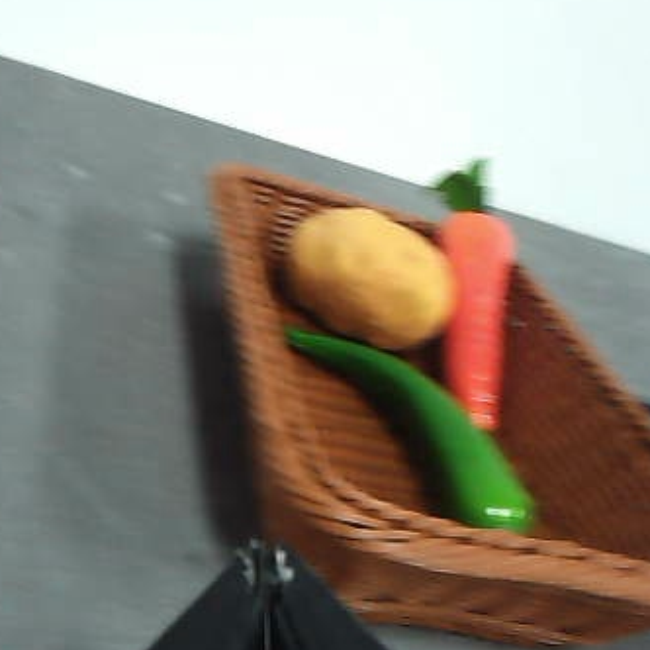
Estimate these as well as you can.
Which side of the green pepper is the brown wicker basket at 605,570 on in the image, left or right?
right

Horizontal direction for moving the orange carrot to the yellow-brown potato? (left/right)
left

With a forward move of 8.5 inches, do the fingertips end up short of where they'd be level with the brown wicker basket at 605,570? (yes/no)
no

In the image, to move the brown wicker basket at 605,570 to the green pepper, is the direction down or up?
up

In the direction the gripper is pointing, would moving 5 inches take the fingertips beyond the green pepper? (yes/no)
no

Looking at the brown wicker basket at 605,570, would the yellow-brown potato have to come closer to the camera or go farther from it to end up there?
closer

Given the brown wicker basket at 605,570, is the yellow-brown potato down or up from it in the picture?
up

